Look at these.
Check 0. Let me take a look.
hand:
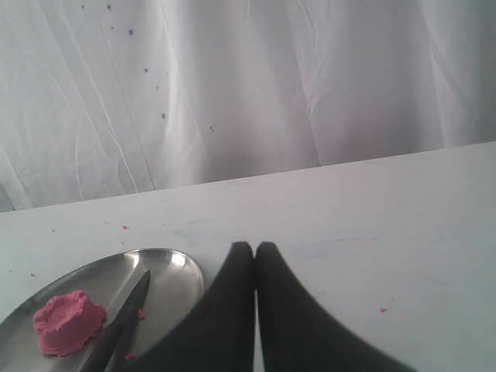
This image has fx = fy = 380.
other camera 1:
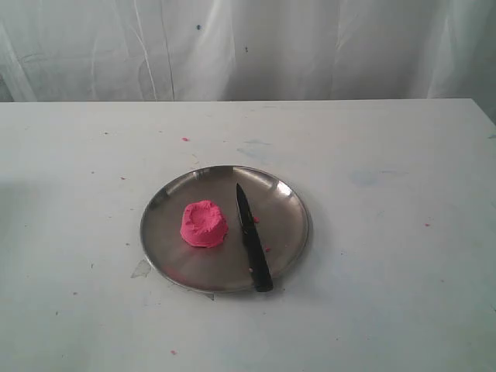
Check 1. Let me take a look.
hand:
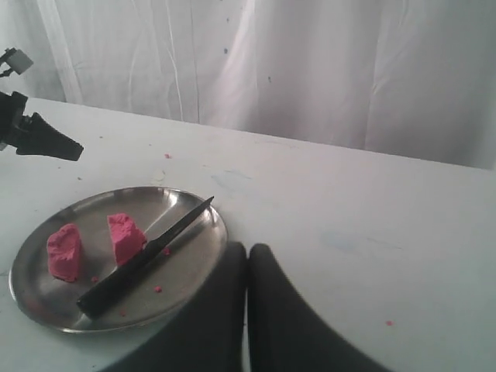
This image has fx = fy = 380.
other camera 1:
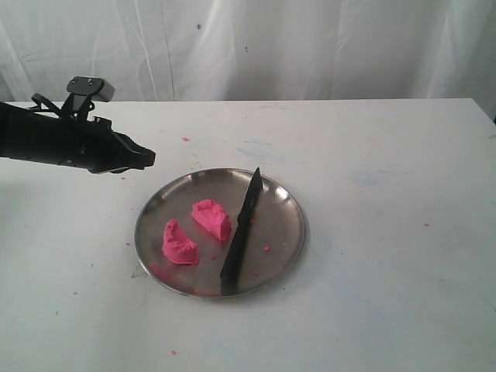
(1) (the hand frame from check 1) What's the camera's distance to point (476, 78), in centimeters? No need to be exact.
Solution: Approximately 63 cm.
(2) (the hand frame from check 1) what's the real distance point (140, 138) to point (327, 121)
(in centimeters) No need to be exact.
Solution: Approximately 38 cm.
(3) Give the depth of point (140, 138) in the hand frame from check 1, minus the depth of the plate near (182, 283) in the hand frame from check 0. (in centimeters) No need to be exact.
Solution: 31 cm.
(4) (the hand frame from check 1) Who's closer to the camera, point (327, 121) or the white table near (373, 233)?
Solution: The white table near (373, 233).
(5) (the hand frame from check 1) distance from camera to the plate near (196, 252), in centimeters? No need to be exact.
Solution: Approximately 48 cm.
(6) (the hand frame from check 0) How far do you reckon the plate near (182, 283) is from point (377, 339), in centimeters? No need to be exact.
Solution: Approximately 23 cm.
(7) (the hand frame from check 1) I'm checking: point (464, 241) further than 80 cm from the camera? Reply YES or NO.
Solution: NO.
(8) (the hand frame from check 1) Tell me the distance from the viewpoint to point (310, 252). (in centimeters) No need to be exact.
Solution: Approximately 48 cm.
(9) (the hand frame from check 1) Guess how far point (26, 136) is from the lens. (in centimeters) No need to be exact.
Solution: Approximately 45 cm.
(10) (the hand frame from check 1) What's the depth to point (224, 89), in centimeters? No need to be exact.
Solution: Approximately 81 cm.
